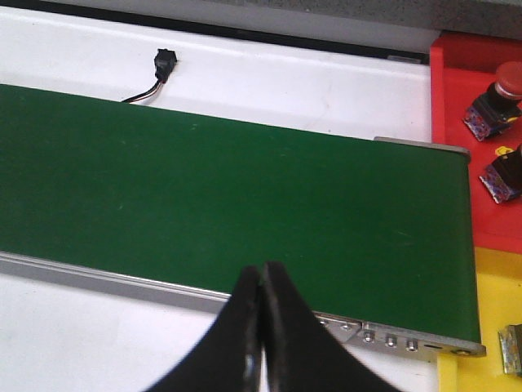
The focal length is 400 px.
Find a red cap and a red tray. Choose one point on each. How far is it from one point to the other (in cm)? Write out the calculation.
Red cap: pixel (510, 71), depth: about 36.1 cm
Red tray: pixel (466, 60), depth: about 45.3 cm
Difference across the image: about 3.9 cm
Depth difference = 45.3 - 36.1 = 9.2 cm
Straight-line distance = sqrt(difference across the image^2 + depth difference^2) = sqrt(3.9^2 + 9.2^2) = 10.0 cm
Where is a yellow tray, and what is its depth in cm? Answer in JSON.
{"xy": [499, 269], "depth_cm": 34.1}
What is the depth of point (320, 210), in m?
0.305
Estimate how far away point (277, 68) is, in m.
0.473
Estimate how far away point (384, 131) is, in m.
0.426
